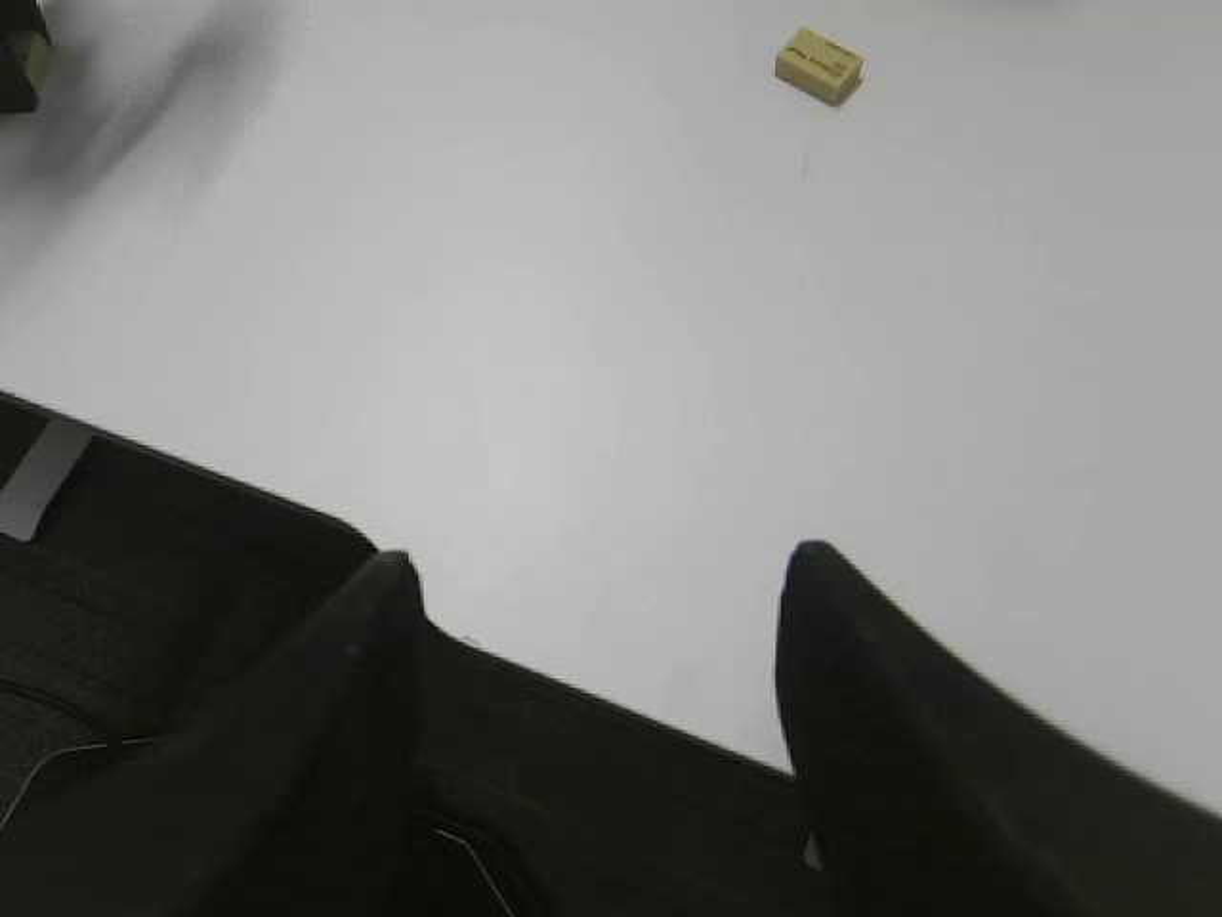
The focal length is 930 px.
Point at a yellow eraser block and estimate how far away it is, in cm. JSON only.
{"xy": [812, 62], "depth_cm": 39.7}
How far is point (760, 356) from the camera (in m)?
0.352
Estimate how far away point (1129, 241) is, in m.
0.367
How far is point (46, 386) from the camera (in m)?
0.358
